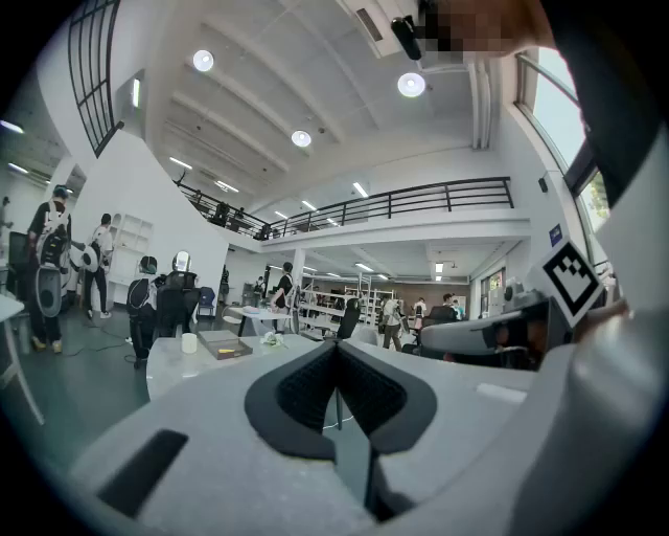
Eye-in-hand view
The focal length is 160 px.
Between the spot at pixel (316, 238) and the spot at pixel (407, 239), the one closer to the camera is the spot at pixel (407, 239).
Between the spot at pixel (430, 328) and the spot at pixel (448, 200), the one closer to the camera is the spot at pixel (430, 328).
Between the spot at pixel (302, 341) and the spot at pixel (247, 339), the one closer to the camera is the spot at pixel (247, 339).
From the viewpoint of this photo, the spot at pixel (382, 150) is 4.1 m away.
The spot at pixel (407, 239) lies at a distance from the spot at pixel (302, 341) of about 2.9 m.
A string stretched from the spot at pixel (316, 238) to the spot at pixel (430, 328) would measure 4.5 m.
